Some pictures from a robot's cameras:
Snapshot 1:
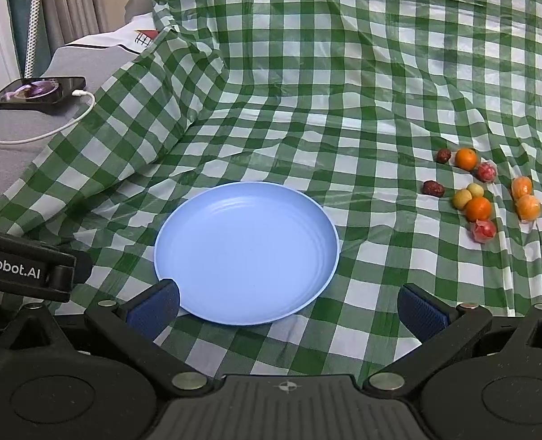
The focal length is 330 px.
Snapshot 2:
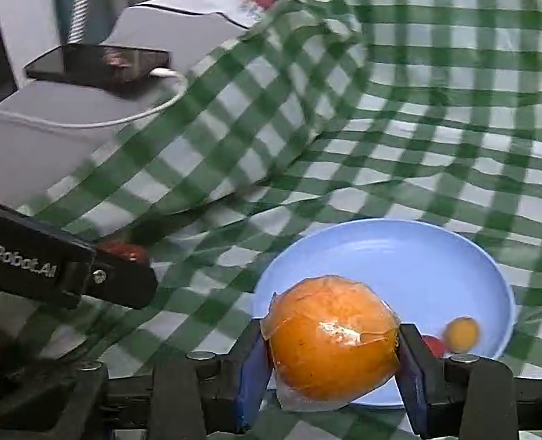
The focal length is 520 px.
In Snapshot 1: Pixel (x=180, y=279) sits 14 inches from the camera.
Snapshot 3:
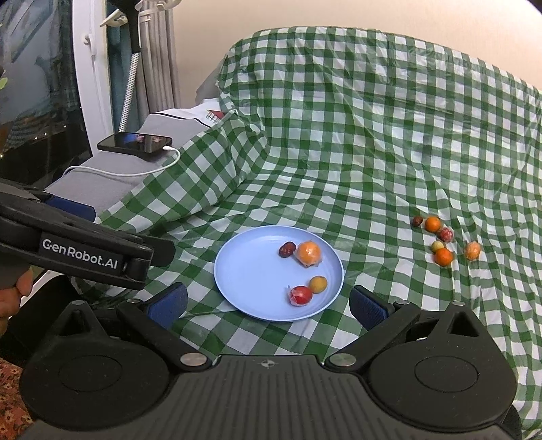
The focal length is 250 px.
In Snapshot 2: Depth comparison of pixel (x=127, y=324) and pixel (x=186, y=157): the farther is pixel (x=186, y=157).
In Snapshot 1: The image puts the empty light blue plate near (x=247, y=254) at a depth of 15 inches.
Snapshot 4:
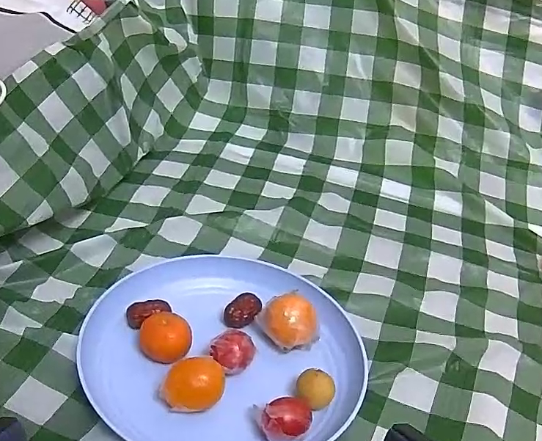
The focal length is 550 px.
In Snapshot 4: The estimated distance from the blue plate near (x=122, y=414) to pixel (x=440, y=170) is 17 inches.
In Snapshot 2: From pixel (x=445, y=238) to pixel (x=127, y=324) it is 11 inches.
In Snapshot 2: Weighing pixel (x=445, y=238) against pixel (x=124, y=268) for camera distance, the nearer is pixel (x=124, y=268).
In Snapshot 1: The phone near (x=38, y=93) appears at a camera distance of 14 inches.
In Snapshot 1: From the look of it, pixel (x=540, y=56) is 18 inches from the camera.
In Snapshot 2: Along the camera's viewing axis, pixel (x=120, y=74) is 19 inches out.
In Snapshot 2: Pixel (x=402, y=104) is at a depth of 27 inches.
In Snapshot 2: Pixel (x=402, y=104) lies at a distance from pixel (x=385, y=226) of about 11 inches.
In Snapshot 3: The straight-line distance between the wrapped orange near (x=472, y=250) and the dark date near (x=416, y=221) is 6 inches.
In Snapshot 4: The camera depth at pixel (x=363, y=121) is 26 inches.
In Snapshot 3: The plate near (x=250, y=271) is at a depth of 16 inches.
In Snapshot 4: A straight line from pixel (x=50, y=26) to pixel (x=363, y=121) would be 15 inches long.
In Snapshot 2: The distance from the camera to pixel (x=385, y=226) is 18 inches.
